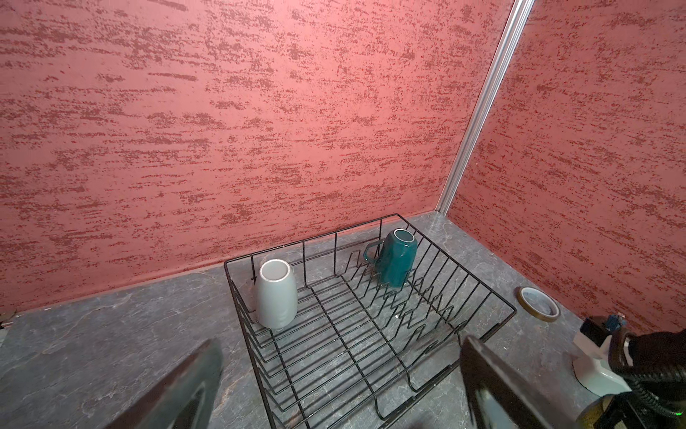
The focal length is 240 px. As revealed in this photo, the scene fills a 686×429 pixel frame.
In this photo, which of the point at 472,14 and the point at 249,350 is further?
the point at 472,14

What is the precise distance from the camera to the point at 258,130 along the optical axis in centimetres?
49.1

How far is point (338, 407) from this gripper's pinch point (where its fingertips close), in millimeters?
381

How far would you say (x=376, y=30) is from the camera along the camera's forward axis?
0.501 m

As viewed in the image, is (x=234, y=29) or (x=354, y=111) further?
(x=354, y=111)

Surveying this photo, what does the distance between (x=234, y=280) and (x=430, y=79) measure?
2.243 ft

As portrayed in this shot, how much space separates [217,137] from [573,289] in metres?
0.967

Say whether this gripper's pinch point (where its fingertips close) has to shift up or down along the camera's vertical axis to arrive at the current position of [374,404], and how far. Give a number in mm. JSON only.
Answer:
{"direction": "down", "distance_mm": 246}

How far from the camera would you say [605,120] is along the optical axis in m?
0.568

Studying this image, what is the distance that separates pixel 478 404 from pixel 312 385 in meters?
0.398

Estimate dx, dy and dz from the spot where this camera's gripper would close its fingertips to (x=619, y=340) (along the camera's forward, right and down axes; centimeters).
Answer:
(21.4, 35.9, 10.1)

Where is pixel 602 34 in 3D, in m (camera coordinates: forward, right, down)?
(0.554, 0.603, -0.384)

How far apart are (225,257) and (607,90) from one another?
0.988m

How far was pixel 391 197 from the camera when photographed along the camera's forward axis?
2.665ft

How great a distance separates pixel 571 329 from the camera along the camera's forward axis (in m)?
0.582

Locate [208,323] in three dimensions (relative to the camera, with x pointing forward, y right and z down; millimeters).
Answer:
(468, -257, 200)

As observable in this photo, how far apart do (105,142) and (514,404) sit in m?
0.559

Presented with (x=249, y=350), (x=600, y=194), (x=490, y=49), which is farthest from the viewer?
(x=490, y=49)

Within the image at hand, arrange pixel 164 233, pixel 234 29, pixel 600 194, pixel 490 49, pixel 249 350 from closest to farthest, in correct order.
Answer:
1. pixel 249 350
2. pixel 234 29
3. pixel 164 233
4. pixel 600 194
5. pixel 490 49

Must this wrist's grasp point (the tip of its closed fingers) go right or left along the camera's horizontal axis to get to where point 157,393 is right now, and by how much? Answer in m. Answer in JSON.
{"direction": "left", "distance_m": 0.050}

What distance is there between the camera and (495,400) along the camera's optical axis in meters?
0.075

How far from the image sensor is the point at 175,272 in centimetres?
56.1

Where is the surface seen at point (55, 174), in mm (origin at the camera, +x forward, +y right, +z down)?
(381, -451, -58)

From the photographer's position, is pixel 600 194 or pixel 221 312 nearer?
pixel 221 312

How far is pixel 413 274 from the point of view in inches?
24.63

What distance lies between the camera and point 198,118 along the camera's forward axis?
0.431 m

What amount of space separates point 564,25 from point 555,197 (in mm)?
408
